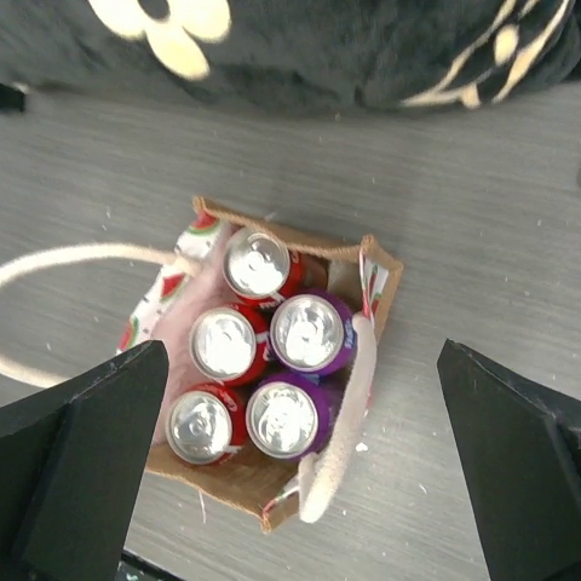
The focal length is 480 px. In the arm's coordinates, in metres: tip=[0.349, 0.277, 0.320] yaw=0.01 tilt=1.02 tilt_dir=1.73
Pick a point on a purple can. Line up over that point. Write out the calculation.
Purple can: at (310, 332)
Going straight down, the gripper lands at: (364, 355)
Gap right in the image ~ -0.044 m
Gap up in the image ~ 0.017 m
Image right, in the arm's axes = (cos(yaw), sin(yaw)) = (cos(0.01), sin(0.01)) = (1.000, 0.010)
Image up, in the arm's axes = (-sin(yaw), cos(yaw)) = (-0.010, 1.000)
Move = gap right * image right + gap up * image up = -0.044 * (1.000, 0.010) + 0.017 * (-0.010, 1.000) = (-0.044, 0.017) m
Goal = tip + move = (0.349, 0.277) + (-0.044, 0.017) = (0.305, 0.294) m
Distance to move = sqrt((-0.044)**2 + 0.017**2) = 0.047 m
Lined up before moving (within 0.02 m)? 0.047 >= 0.02, so no
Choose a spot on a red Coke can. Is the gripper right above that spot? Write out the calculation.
Red Coke can: at (206, 430)
Going straight down, the gripper lands at: (364, 355)
Gap right in the image ~ -0.124 m
Gap up in the image ~ -0.056 m
Image right, in the arm's axes = (cos(yaw), sin(yaw)) = (cos(0.01), sin(0.01)) = (1.000, 0.010)
Image up, in the arm's axes = (-sin(yaw), cos(yaw)) = (-0.010, 1.000)
Move = gap right * image right + gap up * image up = -0.124 * (1.000, 0.010) + (-0.056) * (-0.010, 1.000) = (-0.123, -0.057) m
Goal = tip + move = (0.349, 0.277) + (-0.123, -0.057) = (0.226, 0.220) m
Distance to move = sqrt((-0.123)**2 + (-0.057)**2) = 0.136 m
Lined up (within 0.02 m)? 0.136 >= 0.02, so no
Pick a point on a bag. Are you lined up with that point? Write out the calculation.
Bag: at (270, 489)
Going straight down, the gripper lands at: (364, 355)
Gap right in the image ~ -0.075 m
Gap up in the image ~ -0.097 m
Image right, in the arm's axes = (cos(yaw), sin(yaw)) = (cos(0.01), sin(0.01)) = (1.000, 0.010)
Image up, in the arm's axes = (-sin(yaw), cos(yaw)) = (-0.010, 1.000)
Move = gap right * image right + gap up * image up = -0.075 * (1.000, 0.010) + (-0.097) * (-0.010, 1.000) = (-0.074, -0.098) m
Goal = tip + move = (0.349, 0.277) + (-0.074, -0.098) = (0.275, 0.179) m
Distance to move = sqrt((-0.074)**2 + (-0.098)**2) = 0.123 m
Lined up (within 0.02 m)? 0.123 >= 0.02, so no
